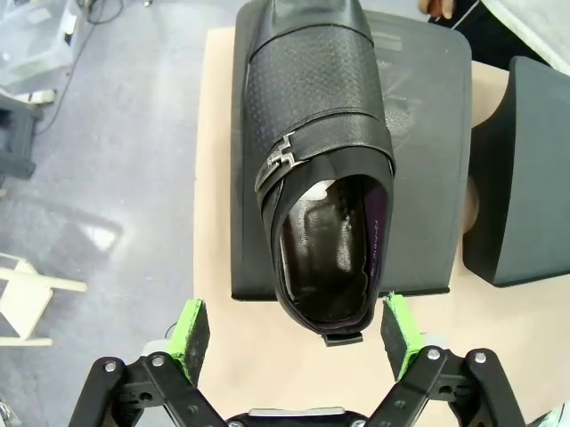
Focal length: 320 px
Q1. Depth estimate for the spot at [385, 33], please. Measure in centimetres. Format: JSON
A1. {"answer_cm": 22.8}

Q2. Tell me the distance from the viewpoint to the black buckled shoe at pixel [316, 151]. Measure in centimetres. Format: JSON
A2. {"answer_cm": 16.4}

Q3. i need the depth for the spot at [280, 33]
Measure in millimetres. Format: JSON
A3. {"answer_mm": 197}

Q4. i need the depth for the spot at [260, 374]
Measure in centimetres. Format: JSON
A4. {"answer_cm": 33.9}

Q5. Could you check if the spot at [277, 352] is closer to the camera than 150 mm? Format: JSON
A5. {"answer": false}

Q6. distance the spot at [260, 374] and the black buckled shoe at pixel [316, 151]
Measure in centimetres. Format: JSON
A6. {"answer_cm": 28.0}

